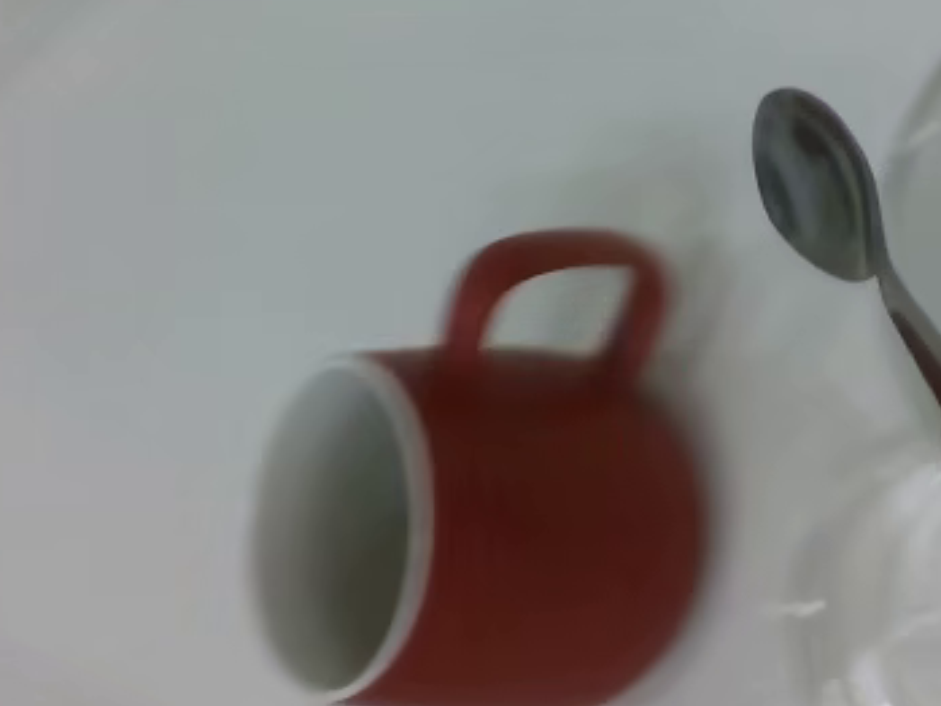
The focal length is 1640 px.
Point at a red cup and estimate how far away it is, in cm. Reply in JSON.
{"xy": [481, 542], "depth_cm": 35.3}
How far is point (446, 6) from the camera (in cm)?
52.1
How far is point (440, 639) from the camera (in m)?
0.353
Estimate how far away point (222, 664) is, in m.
0.574
